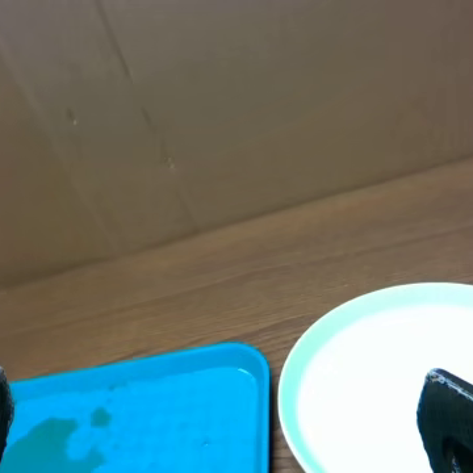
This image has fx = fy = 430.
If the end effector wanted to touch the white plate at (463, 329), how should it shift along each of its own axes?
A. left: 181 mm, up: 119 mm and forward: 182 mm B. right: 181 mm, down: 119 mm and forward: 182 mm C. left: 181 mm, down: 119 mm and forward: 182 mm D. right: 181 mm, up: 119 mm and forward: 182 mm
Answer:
B
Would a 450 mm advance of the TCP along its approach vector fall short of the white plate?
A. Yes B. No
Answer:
B
